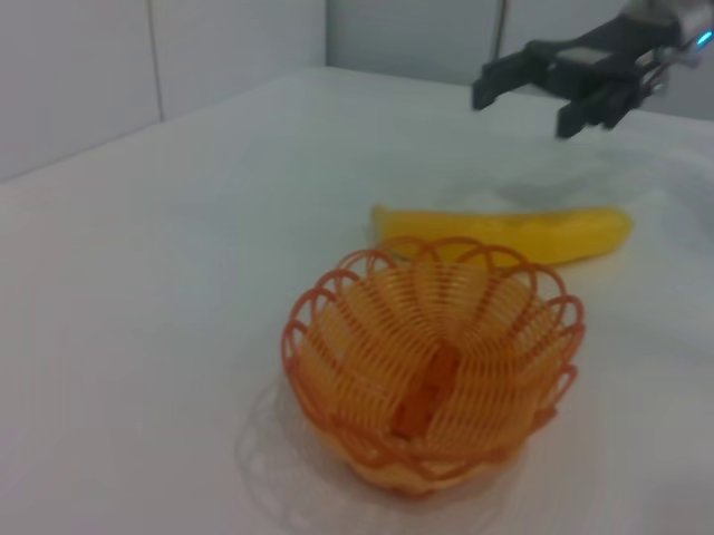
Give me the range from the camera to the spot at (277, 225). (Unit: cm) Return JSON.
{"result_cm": 50.9}
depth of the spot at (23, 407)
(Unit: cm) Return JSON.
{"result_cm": 32.2}
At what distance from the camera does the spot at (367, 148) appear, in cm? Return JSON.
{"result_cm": 67.4}
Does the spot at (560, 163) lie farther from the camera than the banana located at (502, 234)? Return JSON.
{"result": true}
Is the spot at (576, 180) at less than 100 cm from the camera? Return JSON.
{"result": true}
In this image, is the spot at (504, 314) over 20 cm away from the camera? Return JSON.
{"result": true}
